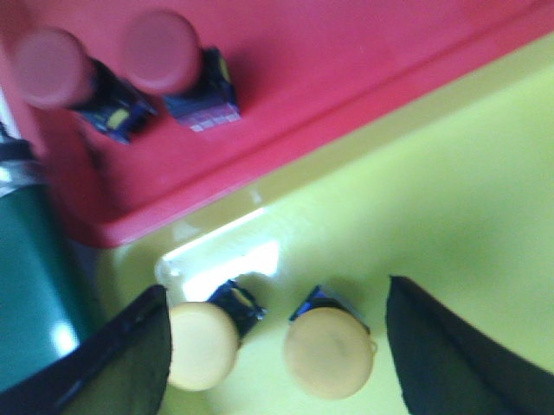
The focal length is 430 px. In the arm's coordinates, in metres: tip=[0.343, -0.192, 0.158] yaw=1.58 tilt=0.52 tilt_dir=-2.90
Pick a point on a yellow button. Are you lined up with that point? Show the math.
Yellow button: pixel (330, 349)
Spot straight below the gripper: (315, 283)
Gap right in the picture ≈ 0.009 m
Gap up in the picture ≈ -0.023 m
Picture right, in the arm's axes = (cos(yaw), sin(yaw)) = (cos(1.58), sin(1.58)) = (-0.009, 1.000)
Picture up, in the arm's axes = (-sin(yaw), cos(yaw)) = (-1.000, -0.009)
Move = gap right × picture right + gap up × picture up = 0.009 × (-0.009, 1.000) + (-0.023) × (-1.000, -0.009) = (0.023, 0.009) m
Target = tip + move = (0.343, -0.192) + (0.023, 0.009) = (0.366, -0.183) m
Distance to move = √(0.023² + 0.009²) = 0.025 m
Lined up (within 0.02 m)? 0.025 ≥ 0.02, so no
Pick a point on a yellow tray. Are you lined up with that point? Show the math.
Yellow tray: pixel (435, 194)
Spot straight below the gripper: (315, 283)
Gap right in the picture ≈ 0.072 m
Gap up in the picture ≈ 0.051 m
Picture right, in the arm's axes = (cos(yaw), sin(yaw)) = (cos(1.58), sin(1.58)) = (-0.009, 1.000)
Picture up, in the arm's axes = (-sin(yaw), cos(yaw)) = (-1.000, -0.009)
Move = gap right × picture right + gap up × picture up = 0.072 × (-0.009, 1.000) + 0.051 × (-1.000, -0.009) = (-0.052, 0.072) m
Target = tip + move = (0.343, -0.192) + (-0.052, 0.072) = (0.291, -0.120) m
Distance to move = √((-0.052)² + 0.072²) = 0.089 m
Lined up (within 0.02 m)? 0.089 ≥ 0.02, so no
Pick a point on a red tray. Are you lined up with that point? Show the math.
Red tray: pixel (320, 67)
Spot straight below the gripper: (315, 283)
Gap right in the picture ≈ 0.008 m
Gap up in the picture ≈ 0.133 m
Picture right, in the arm's axes = (cos(yaw), sin(yaw)) = (cos(1.58), sin(1.58)) = (-0.009, 1.000)
Picture up, in the arm's axes = (-sin(yaw), cos(yaw)) = (-1.000, -0.009)
Move = gap right × picture right + gap up × picture up = 0.008 × (-0.009, 1.000) + 0.133 × (-1.000, -0.009) = (-0.133, 0.007) m
Target = tip + move = (0.343, -0.192) + (-0.133, 0.007) = (0.210, -0.185) m
Distance to move = √((-0.133)² + 0.007²) = 0.133 m
Lined up (within 0.02 m)? 0.133 ≥ 0.02, so no
